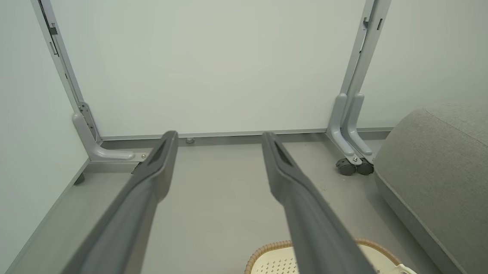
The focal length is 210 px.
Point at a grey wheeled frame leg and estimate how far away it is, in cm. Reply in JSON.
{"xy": [99, 154], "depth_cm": 72.3}
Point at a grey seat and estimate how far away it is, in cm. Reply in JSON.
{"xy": [432, 157], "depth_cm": 44.9}
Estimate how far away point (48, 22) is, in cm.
60.2
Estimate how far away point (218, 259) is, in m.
0.53
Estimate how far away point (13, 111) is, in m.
0.45
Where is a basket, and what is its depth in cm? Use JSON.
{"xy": [271, 272], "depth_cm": 43.8}
